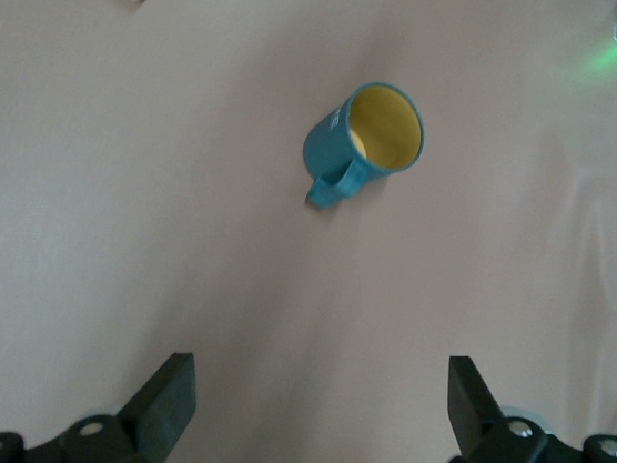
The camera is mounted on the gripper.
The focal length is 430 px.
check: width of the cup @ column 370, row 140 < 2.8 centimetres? No
